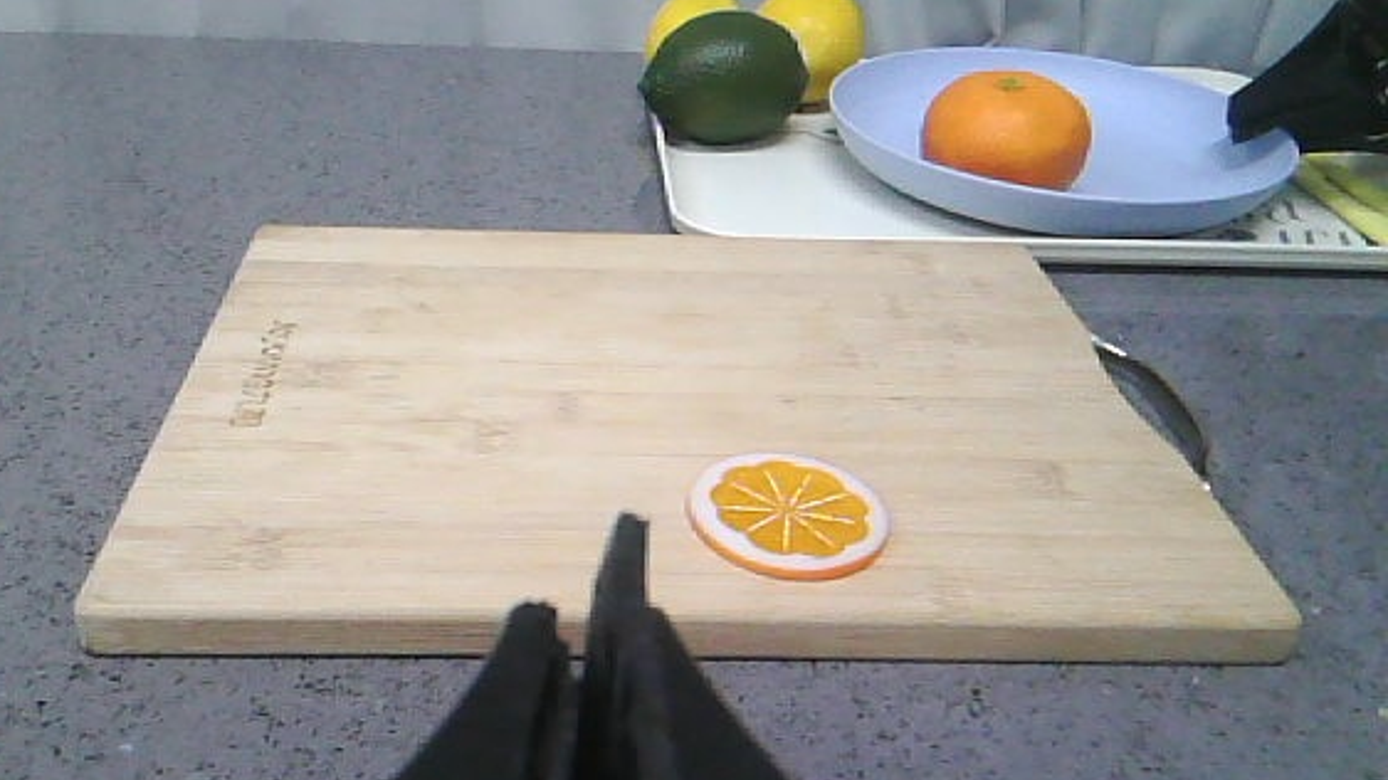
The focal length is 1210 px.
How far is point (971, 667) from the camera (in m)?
0.332
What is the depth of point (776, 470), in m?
0.371
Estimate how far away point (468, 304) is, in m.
0.459
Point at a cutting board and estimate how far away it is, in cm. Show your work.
Pixel: (673, 460)
Endpoints: (157, 441), (1175, 448)
Size in the image = sqrt((1175 - 157)^2 + (448 - 441)^2) = 1018 px
Real size ≈ 32.5 cm
Depth = focal length * real size / size in the image = 1210 * 32.5 / 1018 = 38.6 cm
